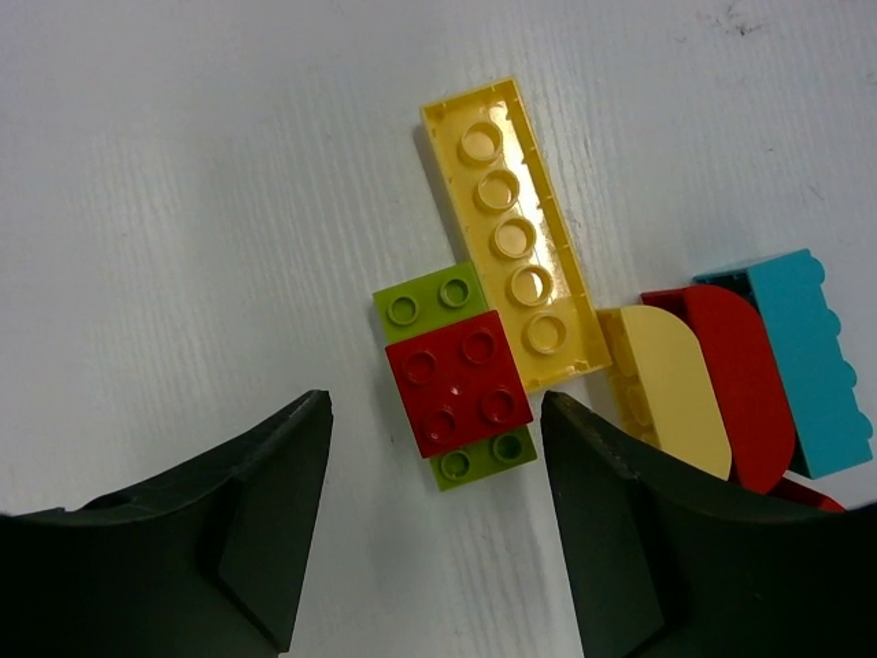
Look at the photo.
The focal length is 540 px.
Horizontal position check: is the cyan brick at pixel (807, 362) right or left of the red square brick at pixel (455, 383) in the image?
right
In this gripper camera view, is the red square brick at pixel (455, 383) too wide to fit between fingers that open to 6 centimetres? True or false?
false
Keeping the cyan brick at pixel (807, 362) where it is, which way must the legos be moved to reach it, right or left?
right
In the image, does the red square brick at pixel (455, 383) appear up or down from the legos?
down
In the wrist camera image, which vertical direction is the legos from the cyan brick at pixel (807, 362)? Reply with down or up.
up
